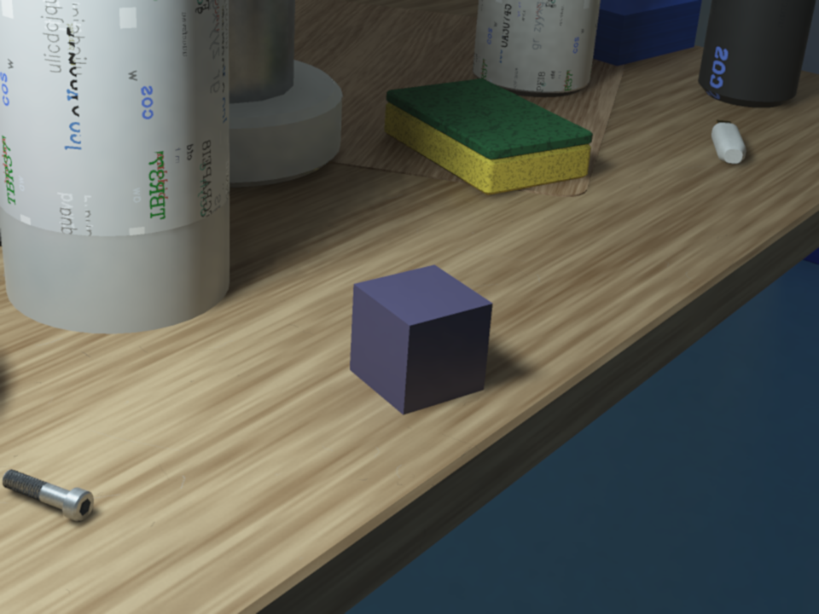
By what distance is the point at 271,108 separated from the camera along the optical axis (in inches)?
23.45

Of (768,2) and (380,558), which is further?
(768,2)

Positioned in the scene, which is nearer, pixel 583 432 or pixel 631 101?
pixel 631 101

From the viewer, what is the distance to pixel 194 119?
443mm

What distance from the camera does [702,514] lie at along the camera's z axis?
197.5 cm

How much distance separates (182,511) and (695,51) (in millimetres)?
626

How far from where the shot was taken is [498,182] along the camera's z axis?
23.82 inches

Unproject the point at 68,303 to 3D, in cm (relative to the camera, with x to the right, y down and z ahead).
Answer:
(-12.6, -0.1, 45.8)

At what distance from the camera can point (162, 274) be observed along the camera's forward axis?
1.508ft

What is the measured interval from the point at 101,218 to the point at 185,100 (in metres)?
0.05

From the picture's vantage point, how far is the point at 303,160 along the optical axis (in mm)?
605

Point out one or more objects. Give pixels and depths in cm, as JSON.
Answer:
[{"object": "block", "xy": [644, 29], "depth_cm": 83.4}, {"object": "plug", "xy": [728, 142], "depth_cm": 66.8}]

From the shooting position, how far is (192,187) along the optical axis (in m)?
0.45

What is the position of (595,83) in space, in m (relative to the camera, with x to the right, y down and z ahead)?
(0.119, -0.142, 0.788)

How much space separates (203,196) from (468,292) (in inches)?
4.22

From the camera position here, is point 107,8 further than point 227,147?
No

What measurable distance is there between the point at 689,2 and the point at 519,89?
0.612 feet

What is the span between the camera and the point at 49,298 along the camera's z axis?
0.46 metres
